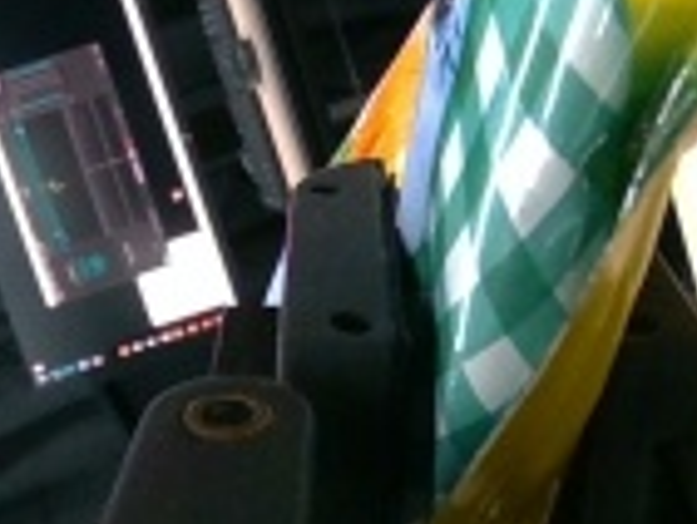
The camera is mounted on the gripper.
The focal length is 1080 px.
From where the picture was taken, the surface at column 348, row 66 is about 1.80 m away.
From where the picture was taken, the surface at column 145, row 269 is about 1.73 m away.
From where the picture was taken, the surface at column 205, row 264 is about 1.73 m away.
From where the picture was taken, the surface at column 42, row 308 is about 1.74 m away.
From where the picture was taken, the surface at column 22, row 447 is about 2.09 m away.
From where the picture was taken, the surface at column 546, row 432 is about 0.08 m away.
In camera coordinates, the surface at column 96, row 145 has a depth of 1.70 m.
